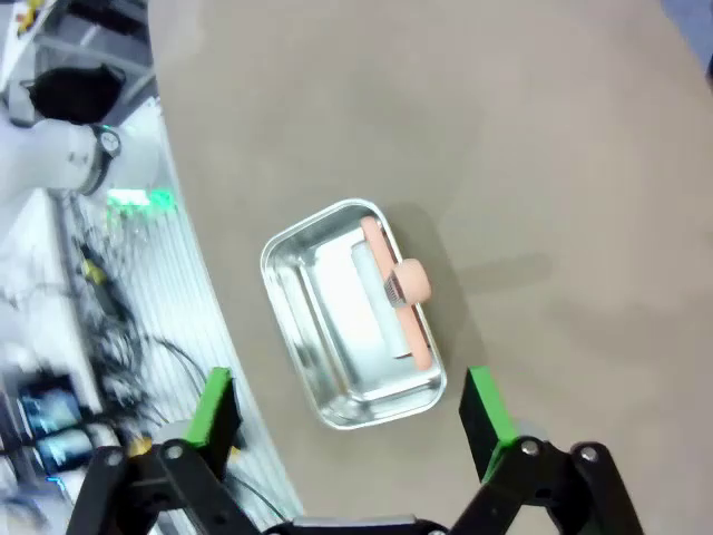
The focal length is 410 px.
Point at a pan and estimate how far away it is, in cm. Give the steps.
Location: (284, 251)
Opposite edges: (311, 217), (390, 420)
Span in the image = sqrt((390 - 311)**2 + (420 - 217)**2) = 218 px
Real span ~ 18.9 cm
Depth = focal length * real span / span in the image = 410 * 18.9 / 218 = 35.5 cm
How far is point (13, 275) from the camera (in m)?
0.937
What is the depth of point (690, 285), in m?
0.275
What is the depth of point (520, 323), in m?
0.339
